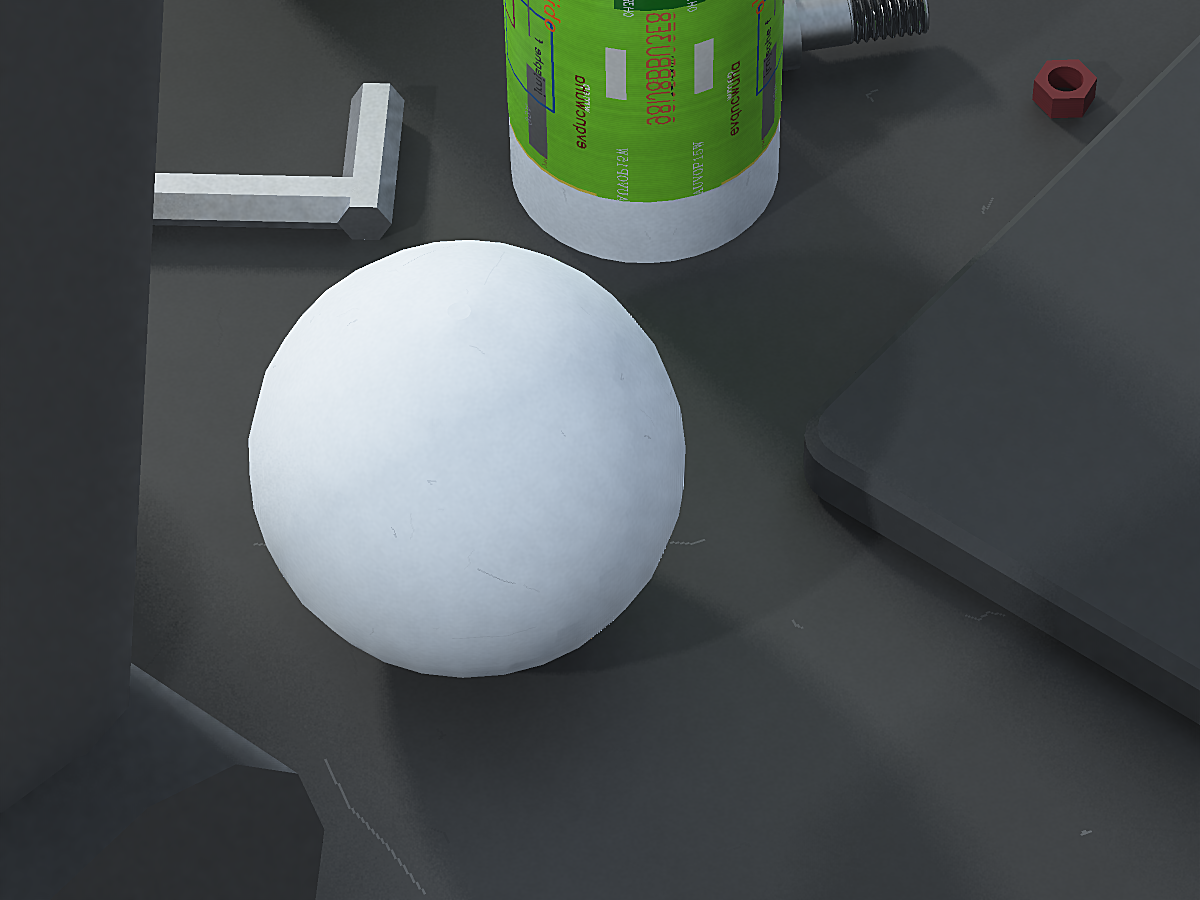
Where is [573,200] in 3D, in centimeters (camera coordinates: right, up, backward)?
(-0.4, 4.2, -68.6)

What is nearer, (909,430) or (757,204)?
(909,430)

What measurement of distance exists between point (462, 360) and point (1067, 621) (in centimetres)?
10.9

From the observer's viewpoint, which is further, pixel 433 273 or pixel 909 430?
pixel 909 430

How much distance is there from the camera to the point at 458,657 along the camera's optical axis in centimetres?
60.6

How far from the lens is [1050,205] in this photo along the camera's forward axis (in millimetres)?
684

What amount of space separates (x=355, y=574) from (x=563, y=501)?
33 millimetres

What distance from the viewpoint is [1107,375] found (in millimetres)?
659

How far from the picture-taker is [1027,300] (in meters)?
0.670

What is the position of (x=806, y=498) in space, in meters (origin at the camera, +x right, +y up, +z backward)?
(0.033, -0.008, -0.659)

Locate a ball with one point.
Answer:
[467,458]

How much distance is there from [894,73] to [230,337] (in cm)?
13.0

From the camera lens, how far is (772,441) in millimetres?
667

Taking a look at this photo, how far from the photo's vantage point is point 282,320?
685mm

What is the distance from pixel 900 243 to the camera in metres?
0.695

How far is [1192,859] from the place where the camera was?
0.612m

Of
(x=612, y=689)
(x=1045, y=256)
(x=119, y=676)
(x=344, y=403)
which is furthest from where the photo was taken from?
(x=1045, y=256)

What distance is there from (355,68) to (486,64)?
0.023 meters
